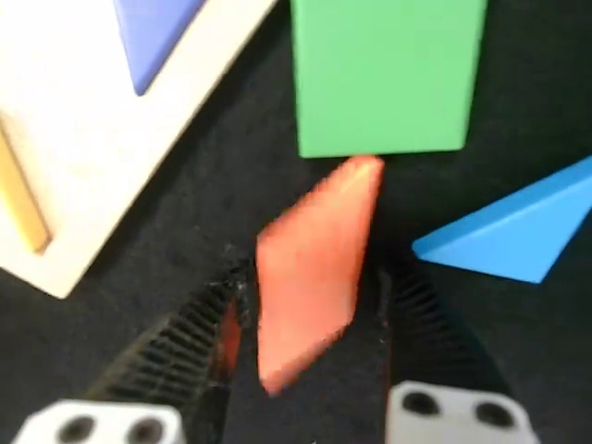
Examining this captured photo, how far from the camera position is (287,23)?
8.5cm

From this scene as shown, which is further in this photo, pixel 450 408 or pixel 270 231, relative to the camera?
pixel 270 231

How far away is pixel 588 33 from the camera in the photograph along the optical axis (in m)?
0.084

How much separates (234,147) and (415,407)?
6.5 cm

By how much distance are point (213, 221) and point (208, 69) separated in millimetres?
39

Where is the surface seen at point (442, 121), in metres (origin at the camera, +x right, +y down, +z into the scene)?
(0.030, -0.019, 0.084)

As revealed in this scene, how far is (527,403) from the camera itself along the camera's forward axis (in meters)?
0.137

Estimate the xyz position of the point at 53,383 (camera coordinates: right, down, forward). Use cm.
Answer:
(-7.8, 5.5, 13.9)

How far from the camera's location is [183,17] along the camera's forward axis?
78 mm

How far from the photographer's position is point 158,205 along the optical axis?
0.106m

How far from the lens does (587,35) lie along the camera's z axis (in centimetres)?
8.4

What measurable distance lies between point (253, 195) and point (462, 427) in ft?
0.212

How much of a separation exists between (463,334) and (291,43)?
72 millimetres

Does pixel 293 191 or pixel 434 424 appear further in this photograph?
pixel 293 191

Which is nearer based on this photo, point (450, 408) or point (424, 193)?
point (450, 408)

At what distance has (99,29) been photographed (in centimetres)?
8.4

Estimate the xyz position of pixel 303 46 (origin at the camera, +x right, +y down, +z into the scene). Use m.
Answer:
(0.002, -0.031, 0.078)

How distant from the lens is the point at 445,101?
0.082 meters

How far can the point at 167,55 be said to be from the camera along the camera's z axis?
82 mm

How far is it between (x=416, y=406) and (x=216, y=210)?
62 mm

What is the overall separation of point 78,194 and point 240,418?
3.63 inches
